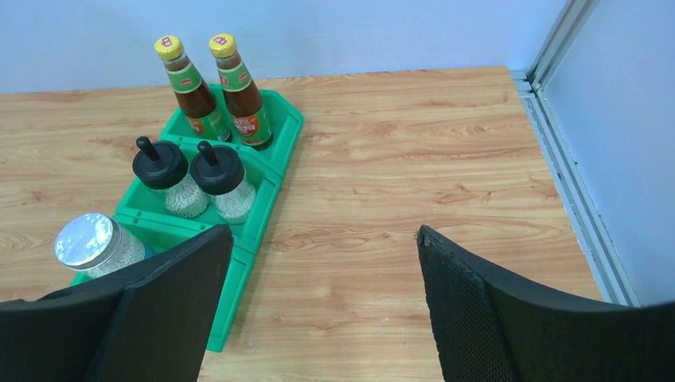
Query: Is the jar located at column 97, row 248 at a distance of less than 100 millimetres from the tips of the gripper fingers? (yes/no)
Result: No
